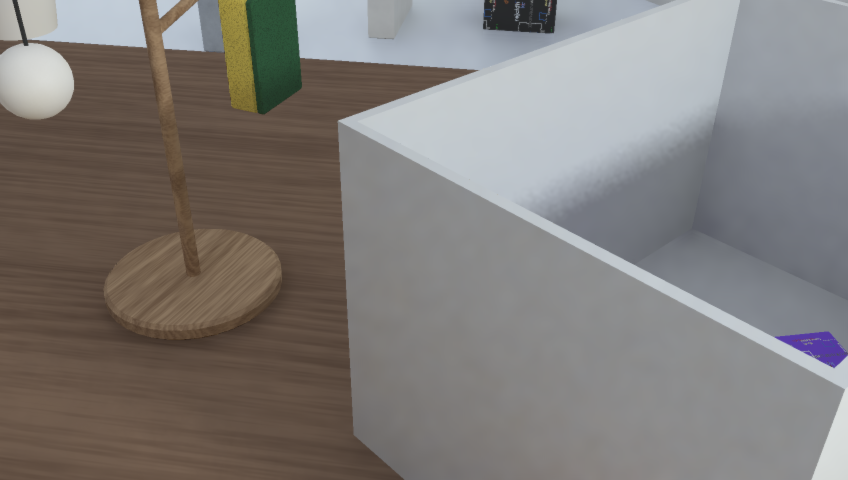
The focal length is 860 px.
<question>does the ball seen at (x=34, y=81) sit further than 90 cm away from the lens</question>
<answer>No.</answer>
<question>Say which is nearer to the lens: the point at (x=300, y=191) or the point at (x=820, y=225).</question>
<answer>It looks like the point at (x=820, y=225) is nearer.</answer>
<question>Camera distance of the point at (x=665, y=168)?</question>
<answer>Looks like 67.4 cm.</answer>
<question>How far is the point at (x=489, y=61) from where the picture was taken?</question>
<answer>It's about 325.9 cm away.</answer>
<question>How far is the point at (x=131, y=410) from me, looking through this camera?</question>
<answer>56.6 cm from the camera.</answer>
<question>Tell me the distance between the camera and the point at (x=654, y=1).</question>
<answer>I'd estimate 385.9 cm.</answer>
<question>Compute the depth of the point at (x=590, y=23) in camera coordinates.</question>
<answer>363.1 cm, roughly.</answer>
